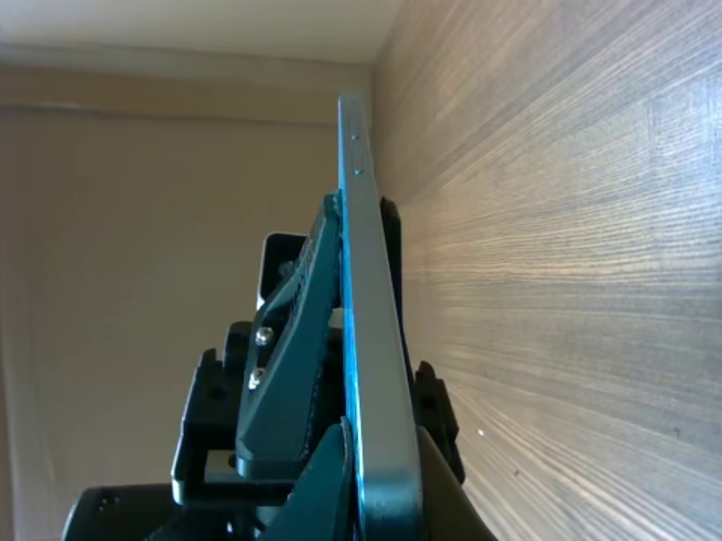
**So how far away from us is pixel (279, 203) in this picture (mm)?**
816 millimeters.

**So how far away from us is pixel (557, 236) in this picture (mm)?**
341 millimeters.

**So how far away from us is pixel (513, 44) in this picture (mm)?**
389 millimeters.

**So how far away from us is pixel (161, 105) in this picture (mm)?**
784 millimeters.

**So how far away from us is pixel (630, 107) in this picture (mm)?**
270 millimeters.

